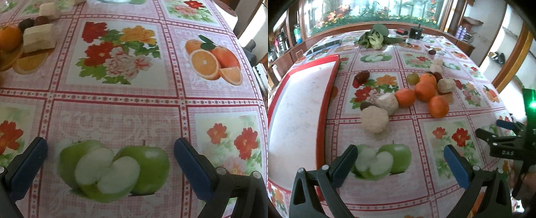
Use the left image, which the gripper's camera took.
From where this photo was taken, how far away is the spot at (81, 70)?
roughly 13.6 cm
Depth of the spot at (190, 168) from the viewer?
roughly 8.9 cm
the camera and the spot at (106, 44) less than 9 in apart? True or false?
true
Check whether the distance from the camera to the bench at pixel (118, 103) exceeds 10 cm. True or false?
true
